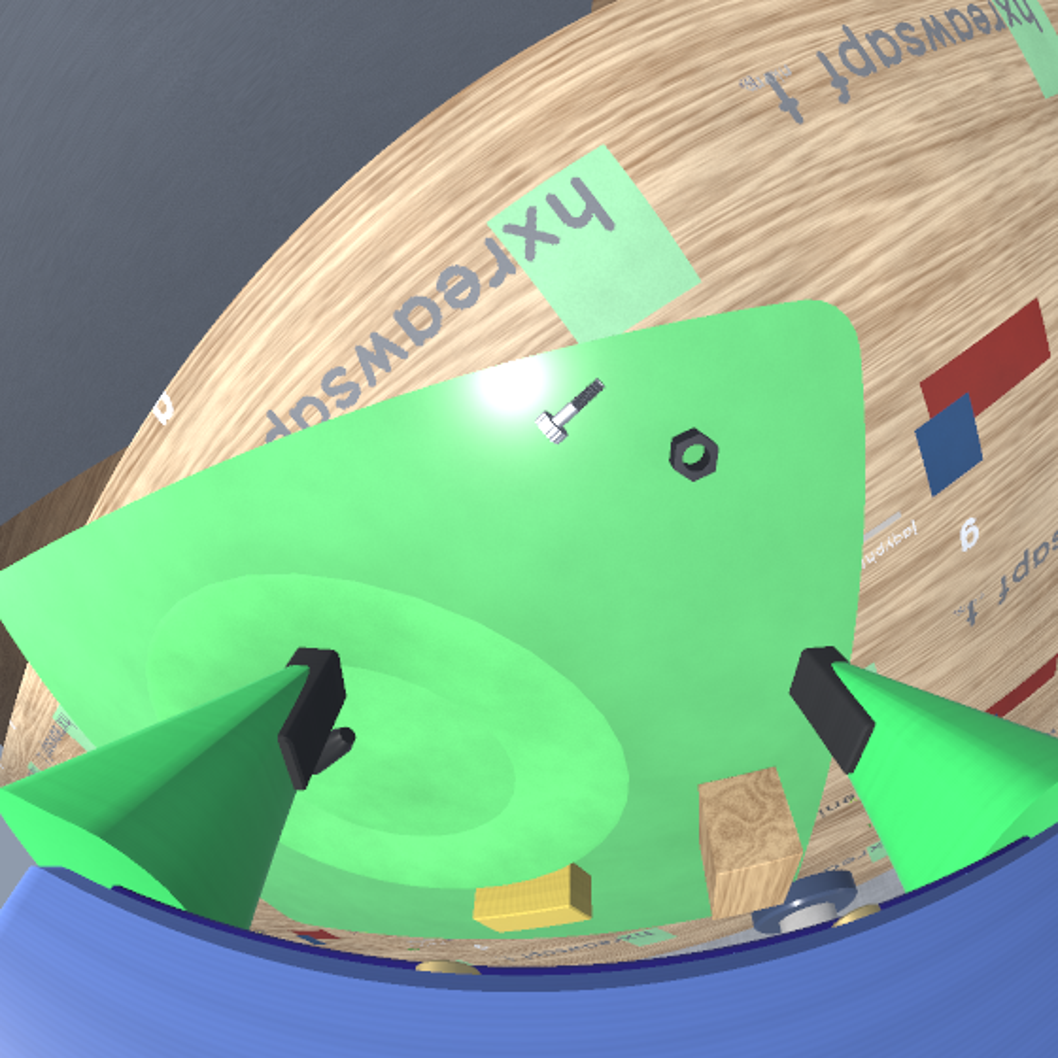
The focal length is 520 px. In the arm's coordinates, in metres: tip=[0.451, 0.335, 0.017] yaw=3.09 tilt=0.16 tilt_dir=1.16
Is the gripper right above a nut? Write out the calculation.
Nut: pixel (701, 463)
Where the gripper would land: (570, 509)
Error right in the picture ≈ 0.038 m
Error up in the picture ≈ 0.019 m
Picture right, in the arm's axes = (cos(yaw), sin(yaw)) = (cos(3.09), sin(3.09)) = (-0.999, 0.052)
Picture up, in the arm's axes = (-sin(yaw), cos(yaw)) = (-0.052, -0.999)
Move = error right × picture right + error up × picture up = 0.038 × (-0.999, 0.052) + 0.019 × (-0.052, -0.999) = (-0.039, -0.017) m
Target = tip + move = (0.451, 0.335) + (-0.039, -0.017) = (0.412, 0.318) m
Length of the move = √((-0.039)² + (-0.017)²) = 0.043 m
Lined up (within 0.02 m)? 0.043 ≥ 0.02, so no
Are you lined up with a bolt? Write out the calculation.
Bolt: pixel (565, 412)
Where the gripper would land: (570, 509)
Error right in the picture ≈ -0.003 m
Error up in the picture ≈ 0.032 m
Picture right, in the arm's axes = (cos(yaw), sin(yaw)) = (cos(3.09), sin(3.09)) = (-0.999, 0.052)
Picture up, in the arm's axes = (-sin(yaw), cos(yaw)) = (-0.052, -0.999)
Move = error right × picture right + error up × picture up = -0.003 × (-0.999, 0.052) + 0.032 × (-0.052, -0.999) = (0.001, -0.032) m
Target = tip + move = (0.451, 0.335) + (0.001, -0.032) = (0.452, 0.303) m
Length of the move = √(0.001² + (-0.032)²) = 0.032 m
Lined up (within 0.02 m)? 0.032 ≥ 0.02, so no
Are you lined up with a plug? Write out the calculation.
Plug: pixel (335, 749)
Where the gripper would land: (570, 509)
Error right in the picture ≈ -0.092 m
Error up in the picture ≈ -0.109 m
Picture right, in the arm's axes = (cos(yaw), sin(yaw)) = (cos(3.09), sin(3.09)) = (-0.999, 0.052)
Picture up, in the arm's axes = (-sin(yaw), cos(yaw)) = (-0.052, -0.999)
Move = error right × picture right + error up × picture up = -0.092 × (-0.999, 0.052) + (-0.109) × (-0.052, -0.999) = (0.098, 0.104) m
Target = tip + move = (0.451, 0.335) + (0.098, 0.104) = (0.549, 0.439) m
Length of the move = √(0.098² + 0.104²) = 0.143 m
Lined up (within 0.02 m)? 0.143 ≥ 0.02, so no
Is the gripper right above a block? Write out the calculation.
Block: pixel (747, 843)
Where the gripper would land: (570, 509)
Error right in the picture ≈ 0.089 m
Error up in the picture ≈ -0.140 m
Picture right, in the arm's axes = (cos(yaw), sin(yaw)) = (cos(3.09), sin(3.09)) = (-0.999, 0.052)
Picture up, in the arm's axes = (-sin(yaw), cos(yaw)) = (-0.052, -0.999)
Move = error right × picture right + error up × picture up = 0.089 × (-0.999, 0.052) + (-0.140) × (-0.052, -0.999) = (-0.082, 0.144) m
Target = tip + move = (0.451, 0.335) + (-0.082, 0.144) = (0.369, 0.479) m
Length of the move = √((-0.082)² + 0.144²) = 0.166 m
Lined up (within 0.02 m)? 0.166 ≥ 0.02, so no
